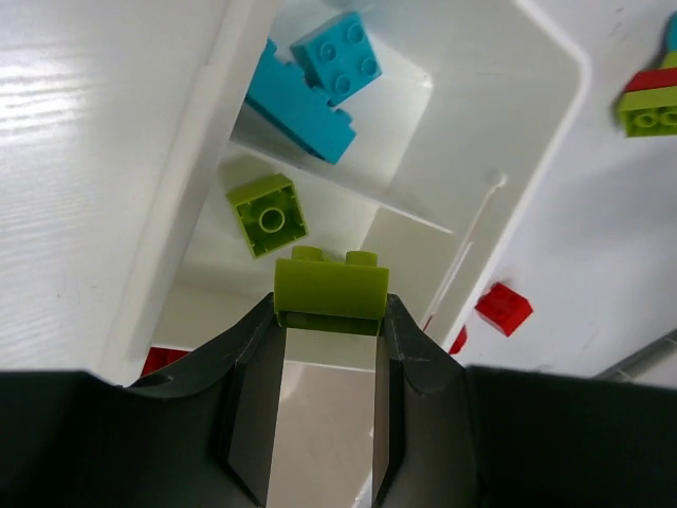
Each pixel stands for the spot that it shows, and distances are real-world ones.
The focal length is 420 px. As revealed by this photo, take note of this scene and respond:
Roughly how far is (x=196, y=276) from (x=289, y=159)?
0.265 feet

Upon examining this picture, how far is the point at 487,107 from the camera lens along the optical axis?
212 mm

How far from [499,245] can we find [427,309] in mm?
49

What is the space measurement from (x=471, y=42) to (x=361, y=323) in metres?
0.145

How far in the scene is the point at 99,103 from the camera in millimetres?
179

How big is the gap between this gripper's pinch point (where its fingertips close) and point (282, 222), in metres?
0.073

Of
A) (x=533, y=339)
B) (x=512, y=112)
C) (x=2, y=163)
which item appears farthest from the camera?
(x=533, y=339)

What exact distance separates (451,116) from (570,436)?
226 millimetres

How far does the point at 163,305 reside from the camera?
0.132 m

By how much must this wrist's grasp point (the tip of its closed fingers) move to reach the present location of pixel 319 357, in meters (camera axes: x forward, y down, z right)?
(0.063, 0.034, -0.004)

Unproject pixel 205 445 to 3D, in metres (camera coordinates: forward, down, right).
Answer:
(0.067, 0.030, -0.022)

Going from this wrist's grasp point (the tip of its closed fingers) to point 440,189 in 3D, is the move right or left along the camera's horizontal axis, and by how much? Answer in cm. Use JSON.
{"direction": "right", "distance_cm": 6.2}

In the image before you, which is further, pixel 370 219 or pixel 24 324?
pixel 370 219

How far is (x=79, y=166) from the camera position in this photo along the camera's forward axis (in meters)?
0.185

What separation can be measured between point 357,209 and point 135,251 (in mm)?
126

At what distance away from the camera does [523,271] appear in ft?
1.203

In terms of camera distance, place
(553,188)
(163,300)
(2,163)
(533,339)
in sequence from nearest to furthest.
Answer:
(163,300) < (2,163) < (553,188) < (533,339)

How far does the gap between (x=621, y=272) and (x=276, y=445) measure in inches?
16.10

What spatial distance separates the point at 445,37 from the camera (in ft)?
0.637

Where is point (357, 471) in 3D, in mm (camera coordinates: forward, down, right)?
(233, 120, 10)

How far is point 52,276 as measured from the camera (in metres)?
0.198

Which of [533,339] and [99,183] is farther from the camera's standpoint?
[533,339]

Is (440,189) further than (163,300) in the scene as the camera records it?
Yes

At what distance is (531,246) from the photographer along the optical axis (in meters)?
0.357

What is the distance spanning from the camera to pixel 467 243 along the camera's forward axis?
206mm

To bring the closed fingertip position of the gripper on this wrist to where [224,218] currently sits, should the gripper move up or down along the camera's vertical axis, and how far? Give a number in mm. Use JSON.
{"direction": "up", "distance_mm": 37}

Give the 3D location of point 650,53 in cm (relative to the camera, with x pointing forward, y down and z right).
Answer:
(32.5, -16.2, 24.6)
